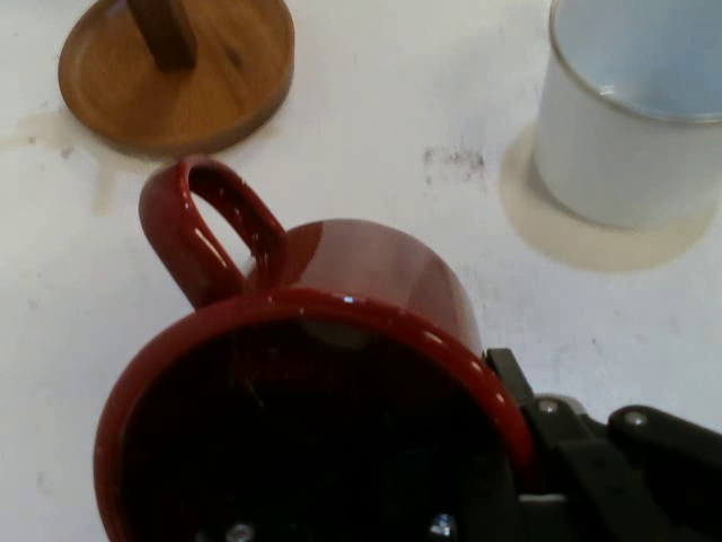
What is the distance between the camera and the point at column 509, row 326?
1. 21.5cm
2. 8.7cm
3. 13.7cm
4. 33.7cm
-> 4. 33.7cm
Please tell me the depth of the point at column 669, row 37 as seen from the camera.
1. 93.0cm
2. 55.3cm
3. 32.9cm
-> 3. 32.9cm
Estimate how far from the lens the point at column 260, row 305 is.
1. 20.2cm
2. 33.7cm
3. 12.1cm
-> 3. 12.1cm
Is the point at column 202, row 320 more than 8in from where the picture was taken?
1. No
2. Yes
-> 1. No
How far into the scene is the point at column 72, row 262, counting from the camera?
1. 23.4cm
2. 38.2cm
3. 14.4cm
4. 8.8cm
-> 2. 38.2cm
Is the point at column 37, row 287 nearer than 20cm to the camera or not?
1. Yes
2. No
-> 2. No
